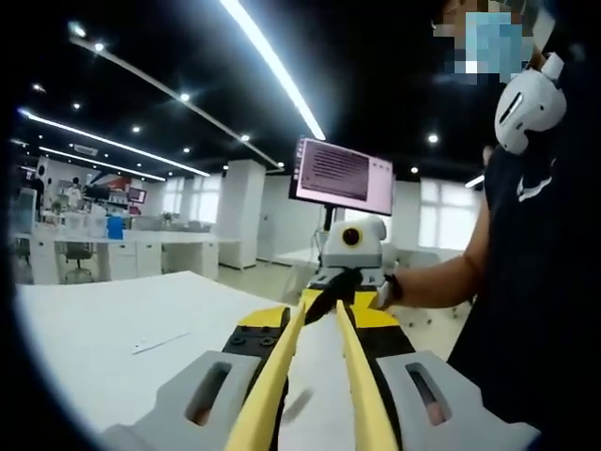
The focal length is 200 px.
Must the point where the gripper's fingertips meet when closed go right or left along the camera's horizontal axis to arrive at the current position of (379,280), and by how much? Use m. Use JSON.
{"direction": "right", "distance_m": 0.083}

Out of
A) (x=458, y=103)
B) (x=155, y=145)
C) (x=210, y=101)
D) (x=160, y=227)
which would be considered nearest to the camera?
(x=458, y=103)

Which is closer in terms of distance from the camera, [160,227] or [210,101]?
[210,101]

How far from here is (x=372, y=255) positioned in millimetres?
256

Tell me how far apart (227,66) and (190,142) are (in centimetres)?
266.0

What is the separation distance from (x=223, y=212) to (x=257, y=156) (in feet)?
5.204

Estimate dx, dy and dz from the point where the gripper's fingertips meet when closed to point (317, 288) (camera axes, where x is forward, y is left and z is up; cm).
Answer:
(8.9, -0.5, -2.4)

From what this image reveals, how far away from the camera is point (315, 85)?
2173 mm

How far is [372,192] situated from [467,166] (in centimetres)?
413.3

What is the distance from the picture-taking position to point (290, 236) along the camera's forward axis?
492.7cm

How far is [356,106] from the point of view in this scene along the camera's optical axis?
100.07 inches

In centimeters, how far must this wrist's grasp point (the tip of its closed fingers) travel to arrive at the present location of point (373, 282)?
13.6

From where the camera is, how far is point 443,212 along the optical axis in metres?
4.297

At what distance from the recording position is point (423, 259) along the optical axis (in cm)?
288.6

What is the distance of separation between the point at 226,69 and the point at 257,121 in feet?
4.295

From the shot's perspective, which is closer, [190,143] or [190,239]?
[190,239]

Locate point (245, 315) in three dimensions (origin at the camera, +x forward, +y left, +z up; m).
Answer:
(0.747, 0.301, -0.396)

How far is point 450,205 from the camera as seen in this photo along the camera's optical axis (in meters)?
4.262

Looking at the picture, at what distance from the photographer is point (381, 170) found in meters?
1.137

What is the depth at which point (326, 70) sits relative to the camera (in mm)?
1897

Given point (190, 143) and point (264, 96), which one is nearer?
point (264, 96)

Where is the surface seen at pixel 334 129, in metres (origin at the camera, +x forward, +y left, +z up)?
(3.232, -0.334, 1.647)

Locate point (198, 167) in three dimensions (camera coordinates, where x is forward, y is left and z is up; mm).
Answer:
(4961, 3452, 1612)

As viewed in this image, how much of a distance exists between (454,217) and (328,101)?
4.115 m

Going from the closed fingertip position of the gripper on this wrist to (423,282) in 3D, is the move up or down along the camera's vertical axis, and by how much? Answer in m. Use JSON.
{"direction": "down", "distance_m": 0.062}

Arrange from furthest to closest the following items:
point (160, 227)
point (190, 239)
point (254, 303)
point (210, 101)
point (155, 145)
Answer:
point (155, 145), point (160, 227), point (190, 239), point (210, 101), point (254, 303)

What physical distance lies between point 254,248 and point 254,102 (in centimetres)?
332.8
